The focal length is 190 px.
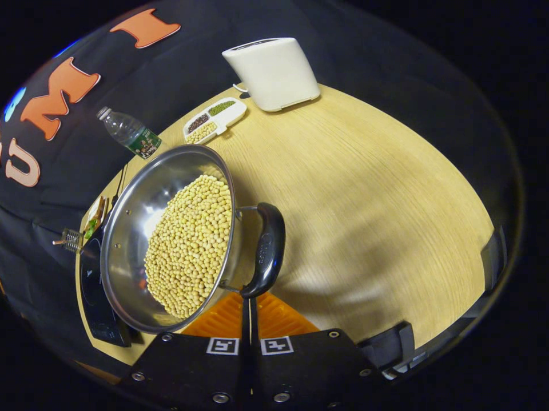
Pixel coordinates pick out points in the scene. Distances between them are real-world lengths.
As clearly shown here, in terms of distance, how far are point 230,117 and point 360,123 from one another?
0.230 meters

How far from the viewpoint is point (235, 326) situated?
79mm

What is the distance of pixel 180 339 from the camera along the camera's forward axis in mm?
52

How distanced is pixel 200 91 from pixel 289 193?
1.826 feet

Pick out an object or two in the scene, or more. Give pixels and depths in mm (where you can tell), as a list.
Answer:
- wooden table [363, 200]: 177 mm
- handle [266, 249]

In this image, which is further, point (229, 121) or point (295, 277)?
point (229, 121)

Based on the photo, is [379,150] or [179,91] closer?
[379,150]

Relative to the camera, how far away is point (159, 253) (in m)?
0.219

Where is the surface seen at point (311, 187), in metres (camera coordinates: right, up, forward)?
(0.041, 0.023, 0.204)

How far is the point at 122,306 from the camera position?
145mm

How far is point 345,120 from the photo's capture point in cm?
24.6

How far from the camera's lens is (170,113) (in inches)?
19.52

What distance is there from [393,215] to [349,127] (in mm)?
157

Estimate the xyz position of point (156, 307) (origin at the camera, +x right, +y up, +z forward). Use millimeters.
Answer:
(-142, -144, 168)

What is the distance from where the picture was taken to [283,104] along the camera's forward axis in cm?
28.0

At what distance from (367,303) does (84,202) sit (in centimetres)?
103.0

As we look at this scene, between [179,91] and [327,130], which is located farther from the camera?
[179,91]

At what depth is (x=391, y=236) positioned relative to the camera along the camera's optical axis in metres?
0.150
